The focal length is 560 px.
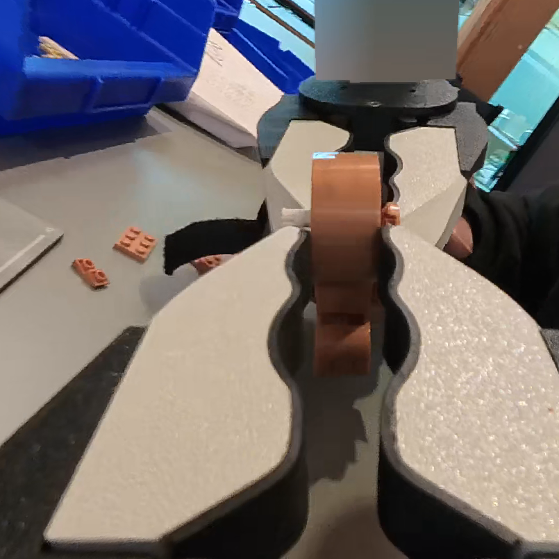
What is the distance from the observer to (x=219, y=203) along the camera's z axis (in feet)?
1.34

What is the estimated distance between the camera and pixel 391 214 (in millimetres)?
155

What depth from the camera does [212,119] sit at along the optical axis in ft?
1.65

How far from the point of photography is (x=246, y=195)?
0.45 metres

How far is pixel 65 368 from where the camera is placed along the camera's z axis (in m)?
0.21

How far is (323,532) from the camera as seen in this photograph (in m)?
0.21

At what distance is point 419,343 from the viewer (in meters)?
0.09

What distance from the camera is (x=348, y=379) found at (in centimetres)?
31.1
